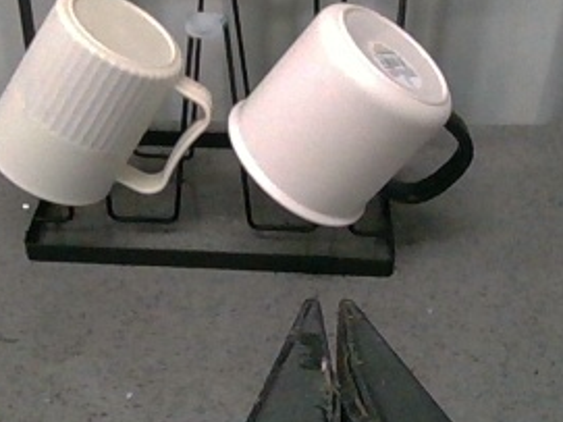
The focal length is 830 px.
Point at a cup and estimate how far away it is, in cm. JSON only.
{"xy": [352, 102], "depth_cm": 40.2}
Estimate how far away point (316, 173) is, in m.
0.42
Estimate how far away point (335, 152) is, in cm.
41.5
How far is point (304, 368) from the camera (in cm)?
8.4
